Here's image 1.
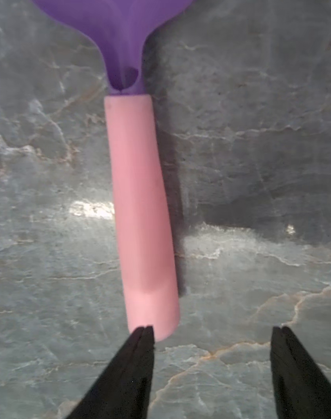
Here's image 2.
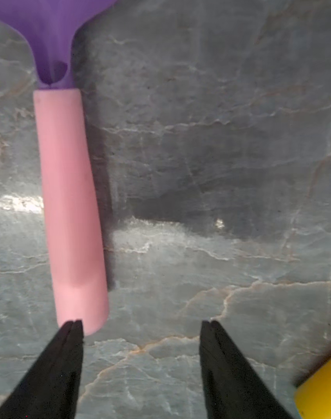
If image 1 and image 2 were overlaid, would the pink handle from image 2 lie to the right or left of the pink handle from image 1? Left
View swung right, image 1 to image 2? Yes
